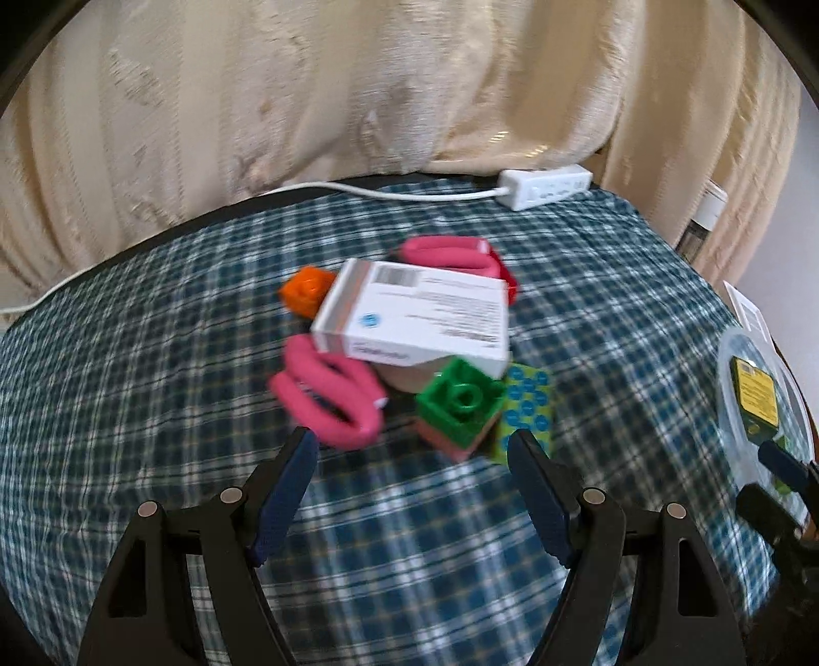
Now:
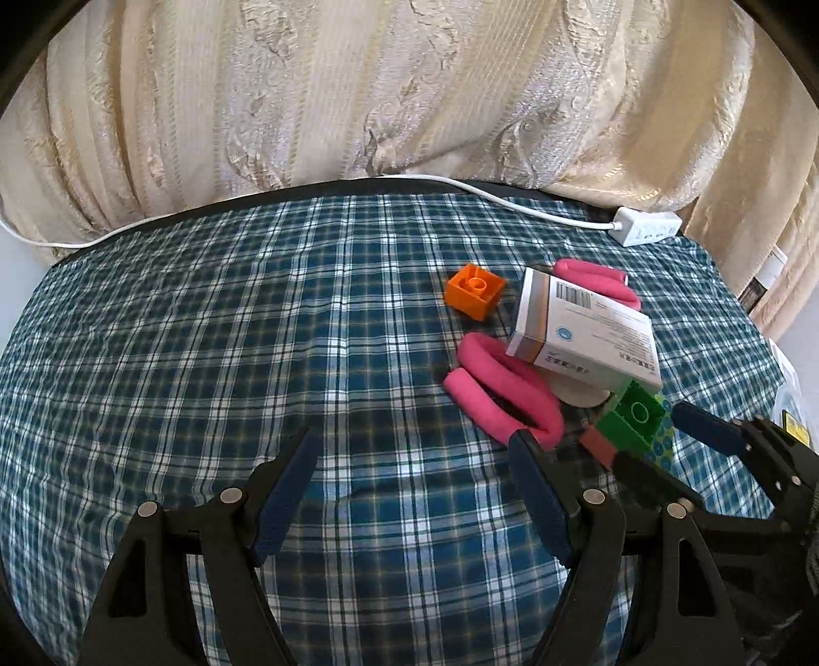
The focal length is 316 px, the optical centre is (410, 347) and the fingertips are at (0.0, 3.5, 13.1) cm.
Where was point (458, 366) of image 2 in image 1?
[282, 370]
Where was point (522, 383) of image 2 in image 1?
[337, 379]
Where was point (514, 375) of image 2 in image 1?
[330, 372]
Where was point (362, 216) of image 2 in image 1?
[236, 239]
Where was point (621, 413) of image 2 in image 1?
[433, 399]
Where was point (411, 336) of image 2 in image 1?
[256, 347]
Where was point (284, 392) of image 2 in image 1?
[158, 413]
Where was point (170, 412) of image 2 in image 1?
[90, 442]
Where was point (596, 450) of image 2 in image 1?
[435, 441]
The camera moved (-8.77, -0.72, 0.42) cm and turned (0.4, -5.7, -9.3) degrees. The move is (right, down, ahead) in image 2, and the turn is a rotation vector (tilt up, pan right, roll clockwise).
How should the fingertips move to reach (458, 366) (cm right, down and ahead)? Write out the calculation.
Same point in image 1: (282, 370)
Lens distortion: small
Without the rotation = (282, 370) rotated by (-0.4, 5.7, 9.3) degrees = (315, 354)
Parallax in x = 315 - 458 = -143 px
Pixels from centre = 315 - 410 = -95 px
Depth = (focal length · move right - pixels from centre · move ahead) / parallax = (316 · (-8.77) - (-95) · 0.42) / (-143) = (-2771.32 - (-39.9)) / (-143) = -2731.42 / (-143) = 19.1 cm
Right of the camera = (x - centre x) · depth / focal length = (458 - 410) · 19.1 / 316 = 2.9 cm
Down from the camera = (y - centre y) · depth / focal length = (366 - 347) · 19.1 / 316 = 1.1 cm
Offset = (right, down, depth) - fingertips = (2.9, 1.1, 19.1) - (0.0, 3.5, 13.1) = (2.9, -2.4, 6.0) cm
Between the fingers? no
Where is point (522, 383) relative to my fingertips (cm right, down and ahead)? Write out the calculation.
Same point in image 1: (337, 379)
Lens distortion: small
Without the rotation = (337, 379) rotated by (-0.4, 5.7, 9.3) degrees = (365, 371)
Parallax in x = 365 - 522 = -157 px
Pixels from centre = 365 - 410 = -45 px
Depth = (focal length · move right - pixels from centre · move ahead) / parallax = (316 · (-8.77) - (-45) · 0.42) / (-157) = (-2771.32 - (-18.9)) / (-157) = -2752.42 / (-157) = 17.5 cm
Right of the camera ≈ 6.5 cm
Down from the camera ≈ 2.1 cm
Offset = (right, down, depth) - fingertips = (6.5, 2.1, 17.5) - (0.0, 3.5, 13.1) = (6.5, -1.4, 4.4) cm
Between the fingers? no
